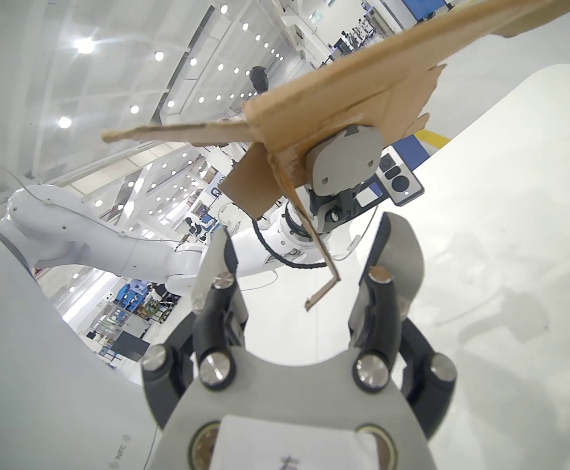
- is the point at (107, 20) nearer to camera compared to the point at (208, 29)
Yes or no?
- yes
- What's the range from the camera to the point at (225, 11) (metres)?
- I'd say 4.55 metres.
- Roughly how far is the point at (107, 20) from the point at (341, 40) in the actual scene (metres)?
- approx 4.73 metres
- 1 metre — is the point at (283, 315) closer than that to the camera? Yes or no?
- no
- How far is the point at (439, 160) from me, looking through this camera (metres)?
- The point at (439, 160) sits about 0.51 metres away.
